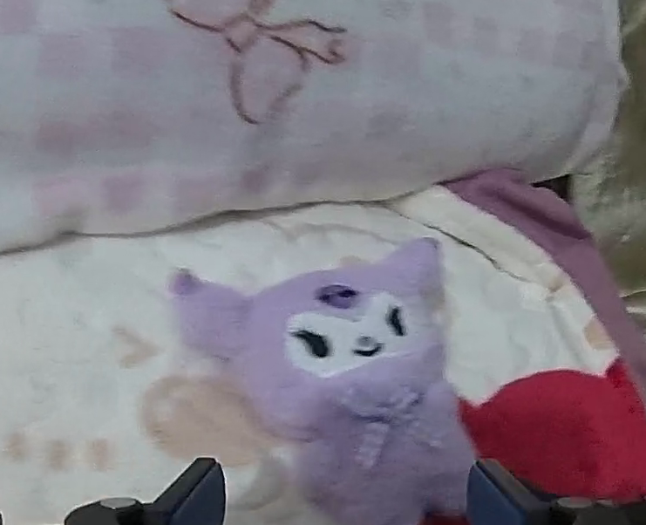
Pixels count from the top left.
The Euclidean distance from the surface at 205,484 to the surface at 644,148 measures sixty-five centimetres.
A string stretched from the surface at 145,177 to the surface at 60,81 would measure five centimetres.
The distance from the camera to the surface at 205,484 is thirteen centimetres.
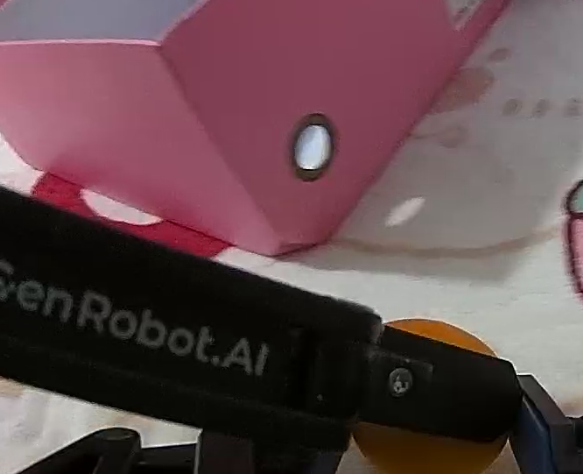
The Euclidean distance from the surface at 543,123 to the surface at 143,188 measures eighteen centimetres.
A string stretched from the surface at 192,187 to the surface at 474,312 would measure twelve centimetres.
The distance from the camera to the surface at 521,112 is twenty-six centimetres.
